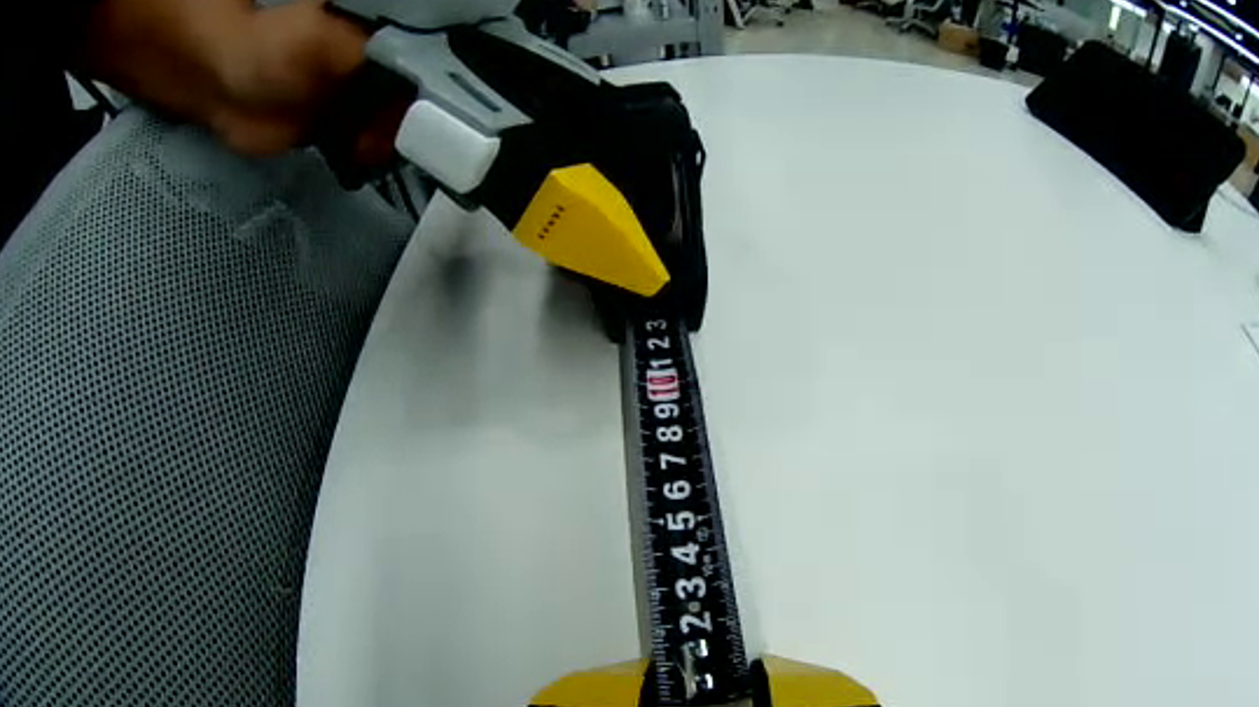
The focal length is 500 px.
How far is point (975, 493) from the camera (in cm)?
14.7
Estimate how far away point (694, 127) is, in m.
0.307
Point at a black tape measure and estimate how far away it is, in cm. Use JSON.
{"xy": [699, 654], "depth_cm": 11.6}
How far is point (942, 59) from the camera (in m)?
2.825
